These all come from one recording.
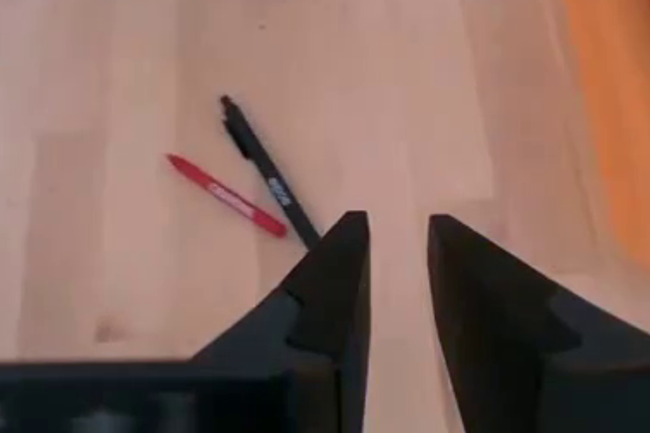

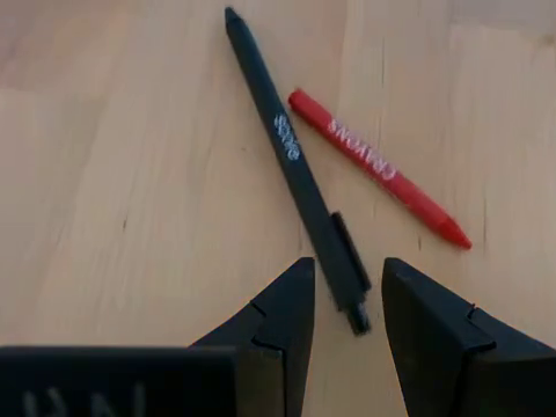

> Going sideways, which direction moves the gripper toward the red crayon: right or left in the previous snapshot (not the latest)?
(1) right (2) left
2
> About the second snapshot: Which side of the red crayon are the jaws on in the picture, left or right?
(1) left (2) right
1
